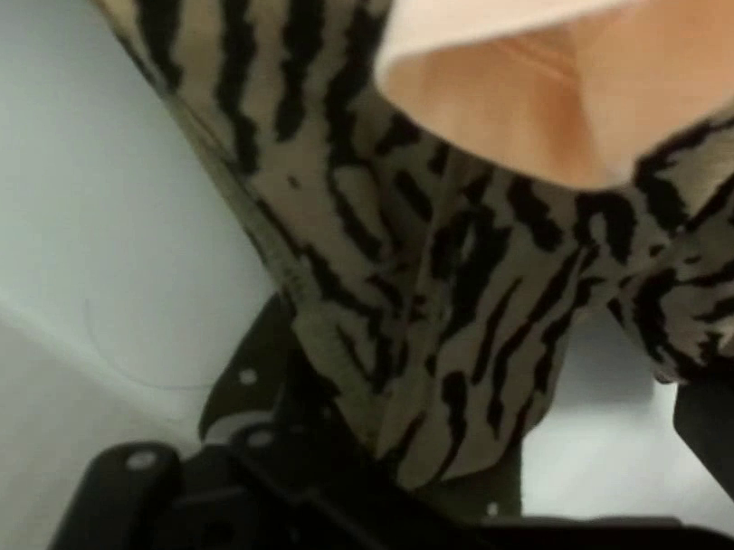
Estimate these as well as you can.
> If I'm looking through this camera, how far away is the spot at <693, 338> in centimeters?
13.3
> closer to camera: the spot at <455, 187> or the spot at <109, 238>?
spot at <455, 187>
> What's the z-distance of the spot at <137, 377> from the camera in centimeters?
16.2
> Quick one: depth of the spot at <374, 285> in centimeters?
12.0
